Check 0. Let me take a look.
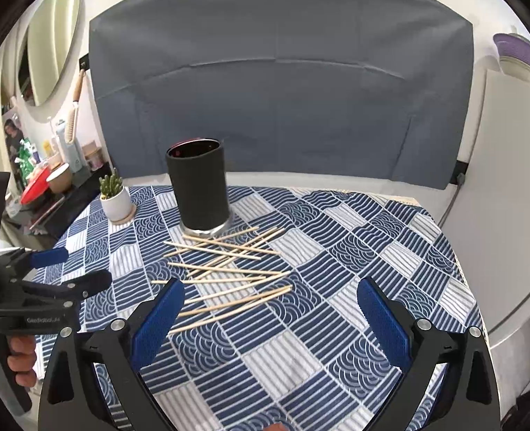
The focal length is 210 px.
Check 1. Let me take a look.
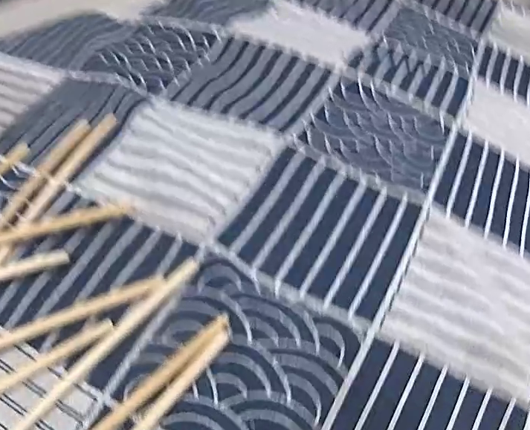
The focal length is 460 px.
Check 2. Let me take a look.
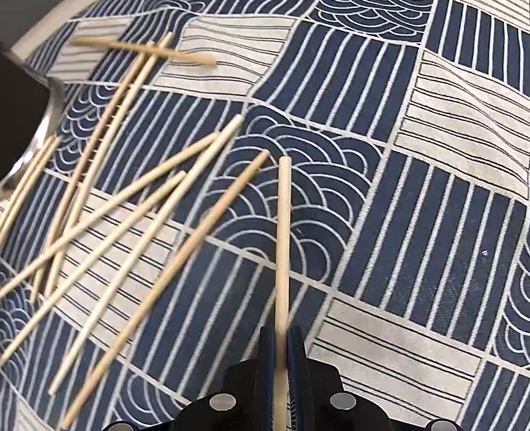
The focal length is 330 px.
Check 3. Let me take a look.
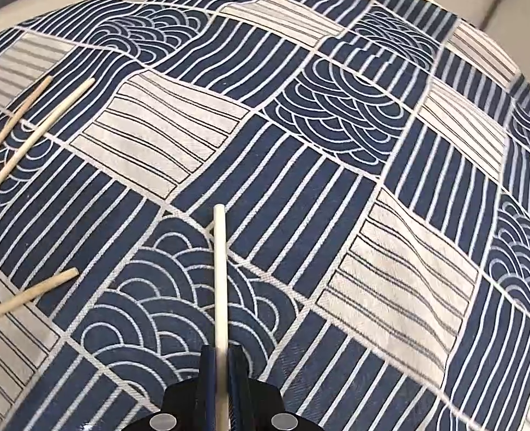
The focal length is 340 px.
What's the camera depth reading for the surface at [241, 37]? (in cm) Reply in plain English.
In this image, the depth of the surface at [241, 37] is roughly 20.9 centimetres.

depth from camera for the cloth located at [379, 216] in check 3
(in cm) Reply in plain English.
Relative to the camera, the cloth located at [379, 216] in check 3 sits at a depth of 15.8 centimetres.

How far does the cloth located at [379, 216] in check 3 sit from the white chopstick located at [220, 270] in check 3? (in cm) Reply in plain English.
Between the white chopstick located at [220, 270] in check 3 and the cloth located at [379, 216] in check 3, the distance is 8.1 centimetres.

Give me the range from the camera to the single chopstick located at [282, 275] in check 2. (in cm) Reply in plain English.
The estimated depth of the single chopstick located at [282, 275] in check 2 from the camera is 12.8 centimetres.

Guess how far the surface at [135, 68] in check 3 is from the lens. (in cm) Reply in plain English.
Along the camera's viewing axis, the surface at [135, 68] in check 3 is 18.7 centimetres out.

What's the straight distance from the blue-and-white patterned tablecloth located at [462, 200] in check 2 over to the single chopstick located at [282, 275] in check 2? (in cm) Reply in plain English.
A string stretched from the blue-and-white patterned tablecloth located at [462, 200] in check 2 to the single chopstick located at [282, 275] in check 2 would measure 8.8 centimetres.

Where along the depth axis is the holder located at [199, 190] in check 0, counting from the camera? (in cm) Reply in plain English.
Relative to the camera, the holder located at [199, 190] in check 0 sits at a depth of 34.6 centimetres.

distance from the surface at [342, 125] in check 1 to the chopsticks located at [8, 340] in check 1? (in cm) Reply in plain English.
The distance separating the surface at [342, 125] in check 1 and the chopsticks located at [8, 340] in check 1 is roughly 19.0 centimetres.

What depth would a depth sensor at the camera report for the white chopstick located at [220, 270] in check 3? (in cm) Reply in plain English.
The range from the camera to the white chopstick located at [220, 270] in check 3 is 13.4 centimetres.

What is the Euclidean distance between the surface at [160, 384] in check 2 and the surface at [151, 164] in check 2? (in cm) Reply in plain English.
The real-world distance between the surface at [160, 384] in check 2 and the surface at [151, 164] in check 2 is approximately 11.4 centimetres.

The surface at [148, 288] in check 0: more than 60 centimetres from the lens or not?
No.

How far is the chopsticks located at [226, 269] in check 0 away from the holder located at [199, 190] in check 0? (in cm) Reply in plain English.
Measured point to point, the chopsticks located at [226, 269] in check 0 and the holder located at [199, 190] in check 0 are 14.0 centimetres apart.

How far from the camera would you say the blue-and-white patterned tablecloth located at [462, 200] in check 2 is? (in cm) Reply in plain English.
The blue-and-white patterned tablecloth located at [462, 200] in check 2 sits 13.0 centimetres from the camera.

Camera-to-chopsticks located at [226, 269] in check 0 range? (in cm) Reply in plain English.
The chopsticks located at [226, 269] in check 0 has a depth from the camera of 33.2 centimetres.

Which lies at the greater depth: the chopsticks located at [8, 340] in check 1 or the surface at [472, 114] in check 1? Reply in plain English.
Between the chopsticks located at [8, 340] in check 1 and the surface at [472, 114] in check 1, the one lying at greater depth is the surface at [472, 114] in check 1.

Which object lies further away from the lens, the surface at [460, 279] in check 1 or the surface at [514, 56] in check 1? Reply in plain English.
Out of the surface at [460, 279] in check 1 and the surface at [514, 56] in check 1, the one further from the camera is the surface at [514, 56] in check 1.

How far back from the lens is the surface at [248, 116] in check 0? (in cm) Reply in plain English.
The surface at [248, 116] in check 0 has a depth from the camera of 48.9 centimetres.

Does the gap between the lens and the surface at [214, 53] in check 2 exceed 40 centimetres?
No.

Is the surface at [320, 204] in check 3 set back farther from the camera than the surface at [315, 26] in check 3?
No.

